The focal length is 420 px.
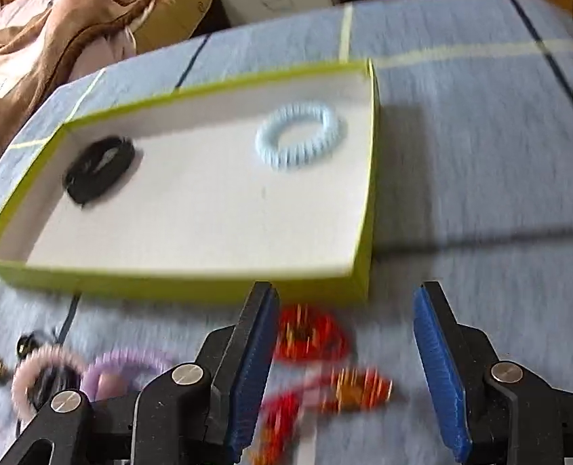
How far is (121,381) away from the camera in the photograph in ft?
0.593

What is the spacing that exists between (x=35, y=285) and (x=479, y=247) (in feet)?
0.869

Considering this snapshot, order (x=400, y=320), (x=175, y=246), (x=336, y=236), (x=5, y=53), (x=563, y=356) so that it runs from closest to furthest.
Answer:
(x=563, y=356)
(x=400, y=320)
(x=336, y=236)
(x=175, y=246)
(x=5, y=53)

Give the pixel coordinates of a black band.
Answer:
[100,161]

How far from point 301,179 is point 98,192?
0.507ft

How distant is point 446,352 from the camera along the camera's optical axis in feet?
0.273

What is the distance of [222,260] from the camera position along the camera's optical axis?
0.215m

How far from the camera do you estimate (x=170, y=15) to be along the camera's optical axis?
1.068m

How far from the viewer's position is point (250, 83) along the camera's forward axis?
0.265 m

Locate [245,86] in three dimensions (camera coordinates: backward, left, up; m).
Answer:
(-0.268, 0.029, 0.097)

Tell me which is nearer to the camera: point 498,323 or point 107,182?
point 498,323

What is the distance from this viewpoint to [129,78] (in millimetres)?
411

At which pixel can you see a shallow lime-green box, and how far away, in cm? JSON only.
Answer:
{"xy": [184, 280], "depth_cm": 17.8}

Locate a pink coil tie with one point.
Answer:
(32, 372)

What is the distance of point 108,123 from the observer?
31.6 cm

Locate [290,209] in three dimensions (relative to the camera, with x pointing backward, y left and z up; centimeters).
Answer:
(-22.1, -0.2, 1.2)

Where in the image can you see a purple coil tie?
[121,369]

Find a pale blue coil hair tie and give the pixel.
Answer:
[300,135]

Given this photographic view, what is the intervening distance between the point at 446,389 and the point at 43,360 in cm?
20.2

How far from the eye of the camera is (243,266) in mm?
209

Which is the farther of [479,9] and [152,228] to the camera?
[479,9]

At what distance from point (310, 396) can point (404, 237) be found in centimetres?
8.4
